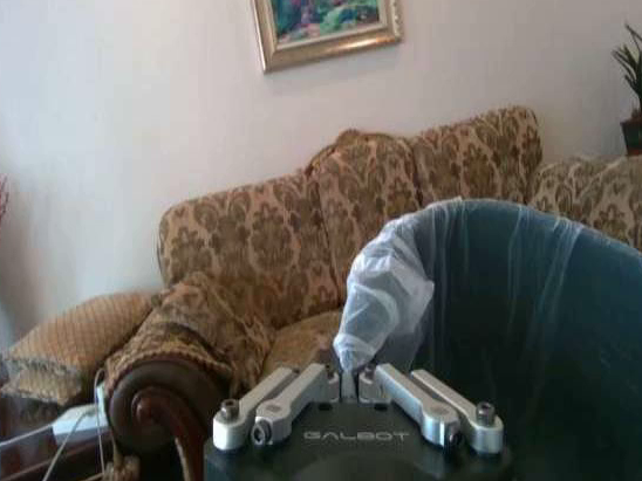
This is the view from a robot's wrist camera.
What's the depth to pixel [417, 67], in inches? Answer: 87.3 inches
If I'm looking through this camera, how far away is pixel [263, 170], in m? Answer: 2.038 meters
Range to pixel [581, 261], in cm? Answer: 27.9 centimeters
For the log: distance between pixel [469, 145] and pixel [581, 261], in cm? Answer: 183.6 centimeters
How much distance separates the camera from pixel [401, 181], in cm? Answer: 192.3 centimeters
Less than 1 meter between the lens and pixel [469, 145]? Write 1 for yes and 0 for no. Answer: 0
